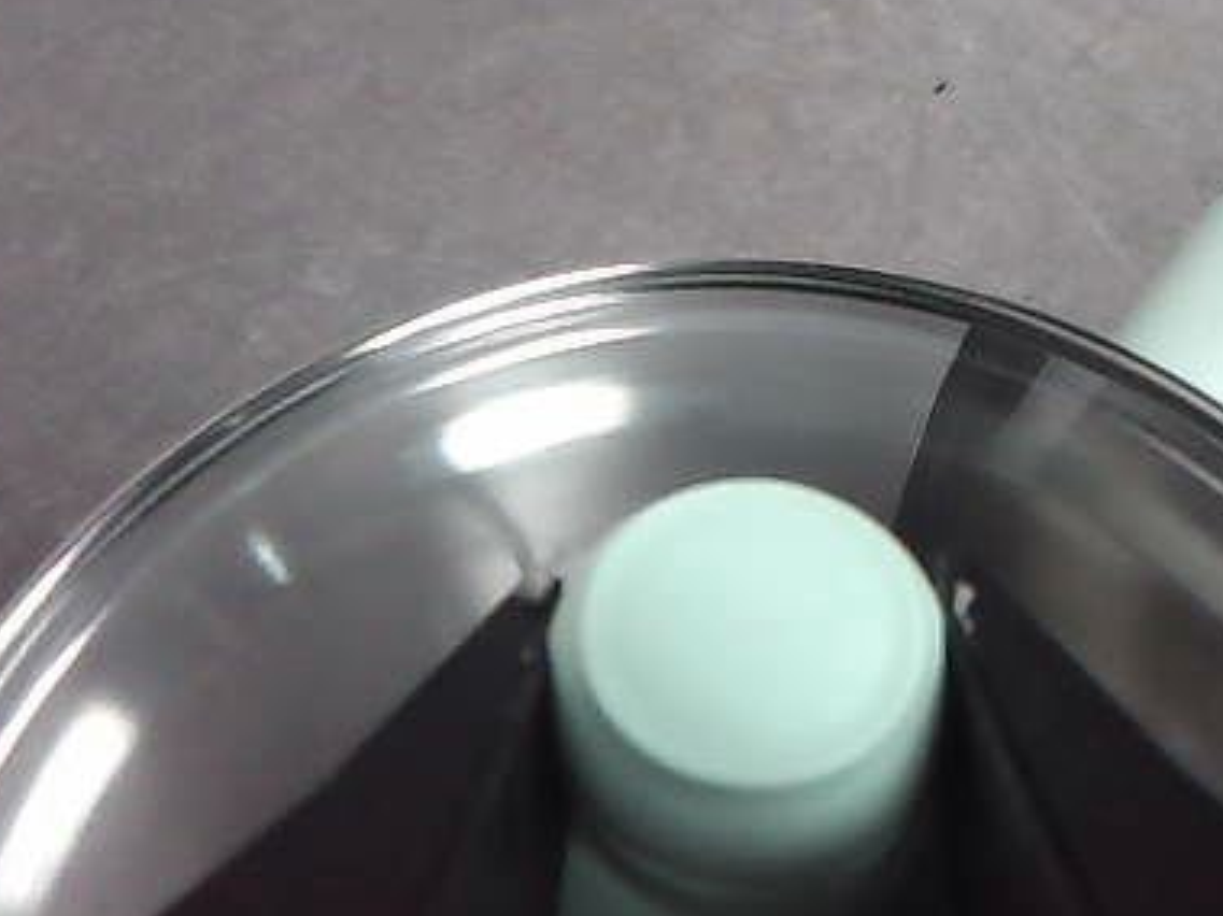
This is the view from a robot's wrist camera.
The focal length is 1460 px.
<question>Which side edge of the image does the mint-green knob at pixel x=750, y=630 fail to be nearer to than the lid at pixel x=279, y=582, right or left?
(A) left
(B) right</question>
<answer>A</answer>
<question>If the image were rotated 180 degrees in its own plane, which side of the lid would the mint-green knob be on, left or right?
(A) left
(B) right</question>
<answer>A</answer>
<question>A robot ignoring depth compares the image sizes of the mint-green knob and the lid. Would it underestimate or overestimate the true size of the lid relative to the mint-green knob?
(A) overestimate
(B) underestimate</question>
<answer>B</answer>
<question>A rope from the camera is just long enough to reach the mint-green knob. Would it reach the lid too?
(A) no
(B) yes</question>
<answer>A</answer>
